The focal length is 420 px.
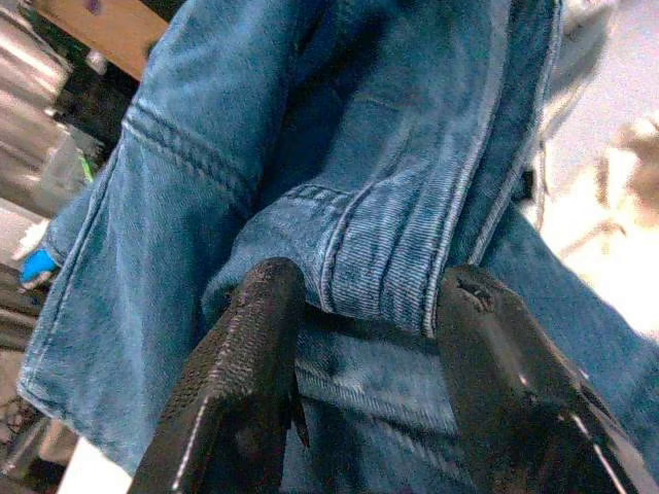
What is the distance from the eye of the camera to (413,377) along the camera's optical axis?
0.106 metres

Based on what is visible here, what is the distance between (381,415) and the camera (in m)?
0.109

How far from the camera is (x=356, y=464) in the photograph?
11.5 cm

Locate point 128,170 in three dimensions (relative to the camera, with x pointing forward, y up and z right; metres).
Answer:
(0.142, 0.027, -0.072)

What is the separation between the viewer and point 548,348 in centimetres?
6.7

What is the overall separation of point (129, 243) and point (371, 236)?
0.086 meters

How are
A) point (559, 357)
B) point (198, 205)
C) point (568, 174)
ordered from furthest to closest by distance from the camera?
point (568, 174), point (198, 205), point (559, 357)

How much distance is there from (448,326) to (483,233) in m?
0.033

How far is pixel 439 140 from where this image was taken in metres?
0.114

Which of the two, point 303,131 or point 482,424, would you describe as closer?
point 482,424

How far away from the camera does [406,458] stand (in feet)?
0.354

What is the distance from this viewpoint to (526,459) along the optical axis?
61 mm

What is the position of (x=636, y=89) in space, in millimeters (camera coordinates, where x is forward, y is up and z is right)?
(206, 80, 150)

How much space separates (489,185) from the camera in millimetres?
110

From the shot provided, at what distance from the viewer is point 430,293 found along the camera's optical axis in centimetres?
9.1

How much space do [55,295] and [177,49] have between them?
0.098 meters

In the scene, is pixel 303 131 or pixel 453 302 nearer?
pixel 453 302

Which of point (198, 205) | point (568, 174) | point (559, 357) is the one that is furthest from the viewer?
point (568, 174)

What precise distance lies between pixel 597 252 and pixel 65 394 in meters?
0.204

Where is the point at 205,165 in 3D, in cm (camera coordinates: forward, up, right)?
(13.9, 2.8, -4.4)

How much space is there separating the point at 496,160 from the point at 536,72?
3.3cm

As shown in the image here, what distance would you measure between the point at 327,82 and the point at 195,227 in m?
0.077

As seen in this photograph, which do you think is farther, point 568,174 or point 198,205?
point 568,174
